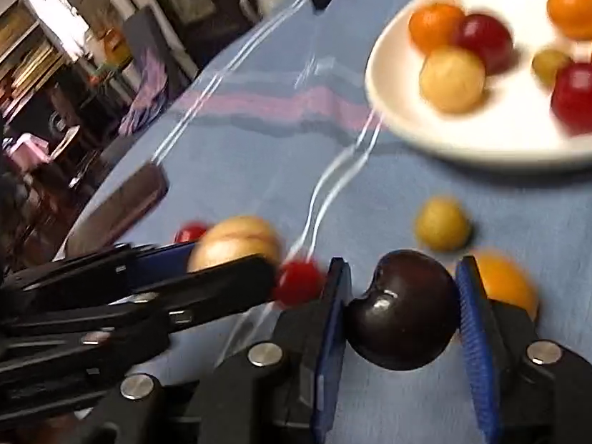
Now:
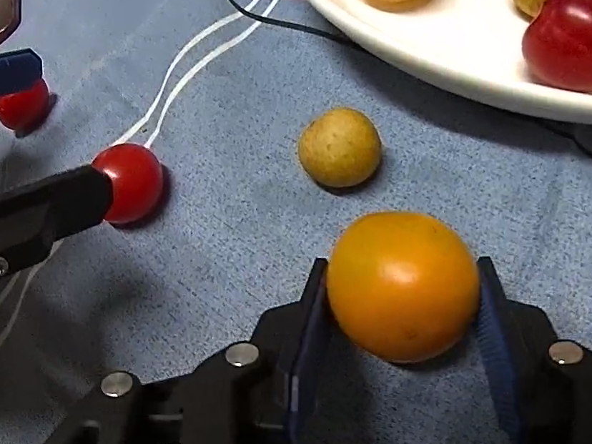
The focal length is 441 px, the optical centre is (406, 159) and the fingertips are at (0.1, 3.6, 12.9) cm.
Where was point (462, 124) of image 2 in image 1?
[525, 185]
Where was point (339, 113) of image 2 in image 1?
[434, 200]
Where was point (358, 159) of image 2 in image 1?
[453, 227]
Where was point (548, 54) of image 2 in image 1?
[568, 114]
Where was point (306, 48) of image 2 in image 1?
[407, 161]
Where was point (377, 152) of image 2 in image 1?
[467, 220]
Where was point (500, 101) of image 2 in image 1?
[544, 161]
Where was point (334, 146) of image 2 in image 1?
[435, 223]
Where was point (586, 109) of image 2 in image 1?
out of view
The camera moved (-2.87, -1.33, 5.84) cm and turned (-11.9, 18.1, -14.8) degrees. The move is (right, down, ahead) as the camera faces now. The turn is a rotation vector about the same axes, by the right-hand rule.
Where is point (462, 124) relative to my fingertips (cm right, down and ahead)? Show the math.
In image 1: (525, 185)
Lens distortion: small
Without the rotation = (525, 185) rotated by (11.9, -18.1, 14.8) degrees = (386, 105)
Shift in x = 386 - 462 = -76 px
Pixels from centre = 386 - 406 = -20 px
Depth = (focal length * move right - pixels from centre * move ahead) / shift = (441 * (-2.87) - (-20) * 5.84) / (-76) = (-1265.67 - (-116.8)) / (-76) = -1148.87 / (-76) = 15.1 cm
Right of the camera = (x - centre x) * depth / focal length = (462 - 406) * 15.1 / 441 = 1.9 cm
Down from the camera = (y - centre y) * depth / focal length = (124 - 159) * 15.1 / 441 = -1.2 cm
From the fingertips = (right, down, depth) - fingertips = (1.9, -1.2, 15.1) - (0.1, 3.6, 12.9) = (1.8, -4.8, 2.2) cm
Is that point where the fingertips would close? no
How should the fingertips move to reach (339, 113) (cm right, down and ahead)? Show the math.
In image 1: (434, 200)
Lens distortion: small
Without the rotation = (434, 200) rotated by (11.9, -18.1, 14.8) degrees = (293, 96)
Shift in x = 293 - 339 = -46 px
Pixels from centre = 293 - 406 = -113 px
Depth = (focal length * move right - pixels from centre * move ahead) / shift = (441 * (-2.87) - (-113) * 5.84) / (-46) = (-1265.67 - (-659.92)) / (-46) = -605.75 / (-46) = 13.2 cm
Right of the camera = (x - centre x) * depth / focal length = (339 - 406) * 13.2 / 441 = -2.0 cm
Down from the camera = (y - centre y) * depth / focal length = (113 - 159) * 13.2 / 441 = -1.4 cm
From the fingertips = (right, down, depth) - fingertips = (-2.0, -1.4, 13.2) - (0.1, 3.6, 12.9) = (-2.1, -5.0, 0.3) cm
Is that point where the fingertips would close? no
